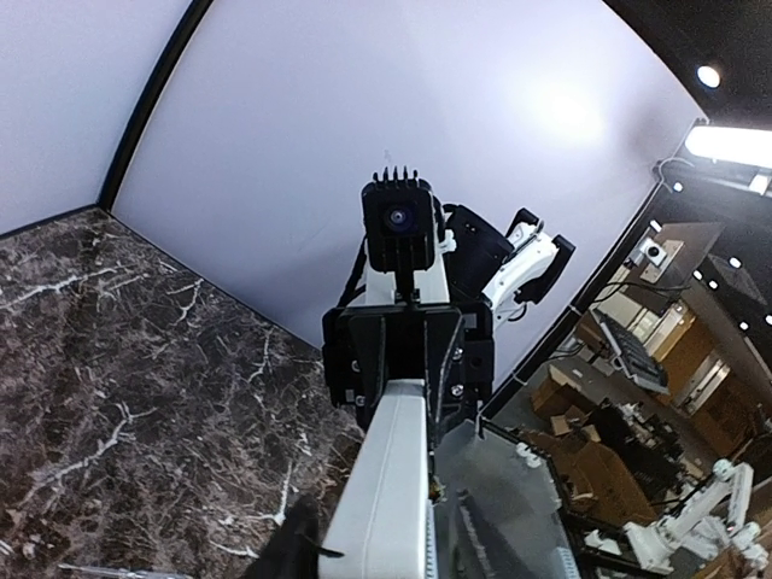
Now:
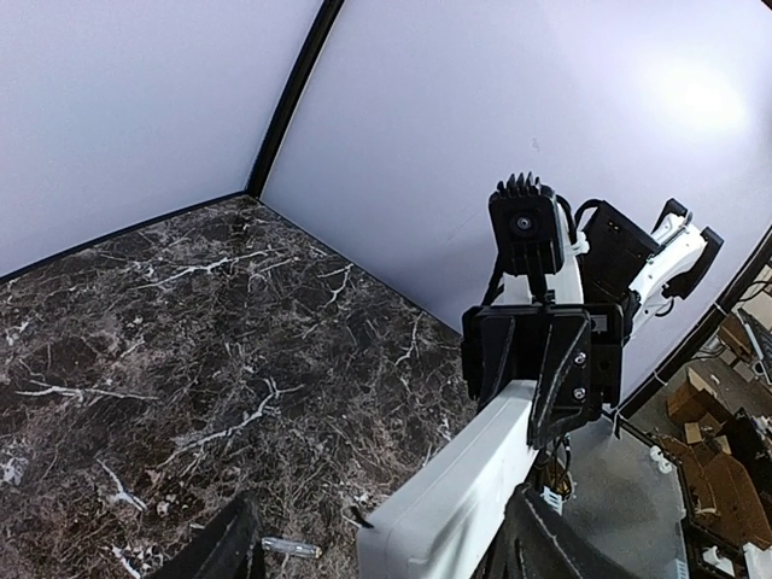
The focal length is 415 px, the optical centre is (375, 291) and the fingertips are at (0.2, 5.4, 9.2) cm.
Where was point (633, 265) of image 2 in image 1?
[490, 266]
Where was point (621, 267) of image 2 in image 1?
[479, 267]
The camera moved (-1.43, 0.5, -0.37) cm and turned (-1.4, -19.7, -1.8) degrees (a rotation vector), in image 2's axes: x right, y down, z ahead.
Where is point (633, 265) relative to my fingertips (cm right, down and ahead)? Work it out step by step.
Match in image 1: (490, 266)
Lens distortion: too large to triangulate
Depth: about 26.0 cm
Right of the camera: about 18.7 cm
Down from the camera: about -1.8 cm
Offset = (right, down, depth) - fingertips = (18.7, -1.8, 26.0) - (0.2, 5.4, 9.2) = (18.5, -7.2, 16.8) cm
Between the fingers? no
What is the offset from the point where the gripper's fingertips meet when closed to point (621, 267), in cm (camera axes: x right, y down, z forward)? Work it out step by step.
Match in image 1: (479, 267)
Lens distortion: too large to triangulate
Depth: about 26.4 cm
Right of the camera: about 17.8 cm
Down from the camera: about -1.8 cm
Offset = (right, down, depth) - fingertips = (17.8, -1.8, 26.4) - (0.2, 5.4, 9.2) = (17.6, -7.2, 17.2) cm
Between the fingers? no
